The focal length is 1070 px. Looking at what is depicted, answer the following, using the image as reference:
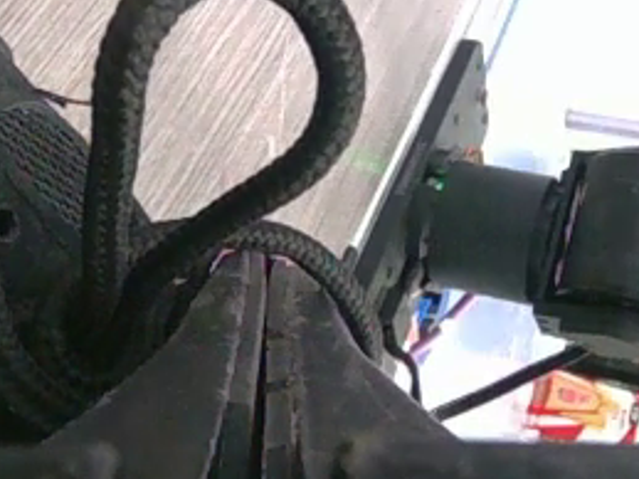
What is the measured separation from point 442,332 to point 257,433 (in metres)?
0.515

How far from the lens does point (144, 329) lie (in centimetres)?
12.1

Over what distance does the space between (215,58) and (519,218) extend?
21.5 centimetres

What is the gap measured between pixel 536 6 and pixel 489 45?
9.4cm

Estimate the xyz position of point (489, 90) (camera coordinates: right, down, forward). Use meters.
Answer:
(0.100, -0.089, 0.627)

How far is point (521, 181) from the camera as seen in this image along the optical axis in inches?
19.90

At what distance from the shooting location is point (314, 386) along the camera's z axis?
0.093 meters

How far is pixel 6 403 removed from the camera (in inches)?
4.45

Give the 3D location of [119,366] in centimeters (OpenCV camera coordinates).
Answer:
(-2.2, 1.4, 12.0)

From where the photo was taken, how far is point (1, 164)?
120mm

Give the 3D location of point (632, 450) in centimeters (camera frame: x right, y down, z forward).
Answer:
(1.0, 0.7, 3.5)

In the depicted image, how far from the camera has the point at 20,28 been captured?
0.236m

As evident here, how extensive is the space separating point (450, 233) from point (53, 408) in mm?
402

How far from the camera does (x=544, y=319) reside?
0.487m

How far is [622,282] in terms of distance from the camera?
45.6 cm

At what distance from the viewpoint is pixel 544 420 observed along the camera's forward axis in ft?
2.881

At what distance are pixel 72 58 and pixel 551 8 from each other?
53.1 cm
